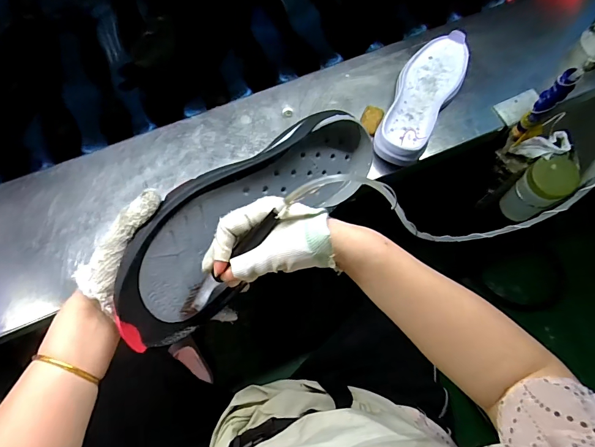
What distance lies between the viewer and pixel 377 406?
1.472 feet

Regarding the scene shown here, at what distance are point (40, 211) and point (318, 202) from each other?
1.455 ft

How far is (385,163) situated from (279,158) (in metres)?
0.254

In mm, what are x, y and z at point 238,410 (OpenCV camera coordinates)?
(-73, 232, 453)

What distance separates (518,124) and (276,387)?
55.9 centimetres

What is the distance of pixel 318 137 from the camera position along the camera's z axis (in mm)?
441

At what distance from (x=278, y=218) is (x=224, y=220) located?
0.056 m

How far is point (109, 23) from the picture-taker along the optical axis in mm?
776

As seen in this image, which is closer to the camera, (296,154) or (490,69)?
(296,154)

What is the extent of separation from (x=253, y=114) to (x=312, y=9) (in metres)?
0.284

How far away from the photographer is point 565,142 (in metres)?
0.628

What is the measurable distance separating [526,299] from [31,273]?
149.5cm

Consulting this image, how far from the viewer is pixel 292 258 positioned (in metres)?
0.310

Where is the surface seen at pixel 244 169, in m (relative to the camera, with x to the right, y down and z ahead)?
(-0.056, -0.057, 0.389)

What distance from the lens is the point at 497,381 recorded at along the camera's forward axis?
11.76 inches

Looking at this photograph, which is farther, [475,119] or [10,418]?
[475,119]

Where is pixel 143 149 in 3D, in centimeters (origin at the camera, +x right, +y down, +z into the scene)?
(-25.6, -12.3, 61.4)

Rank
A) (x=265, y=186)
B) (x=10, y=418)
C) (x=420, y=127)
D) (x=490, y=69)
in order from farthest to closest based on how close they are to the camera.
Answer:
(x=490, y=69)
(x=420, y=127)
(x=265, y=186)
(x=10, y=418)

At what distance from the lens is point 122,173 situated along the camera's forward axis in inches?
23.34

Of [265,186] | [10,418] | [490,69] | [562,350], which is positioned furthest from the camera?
[562,350]

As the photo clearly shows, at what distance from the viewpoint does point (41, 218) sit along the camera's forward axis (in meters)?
0.572

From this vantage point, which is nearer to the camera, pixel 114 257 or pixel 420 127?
pixel 114 257

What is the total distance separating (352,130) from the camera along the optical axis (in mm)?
476
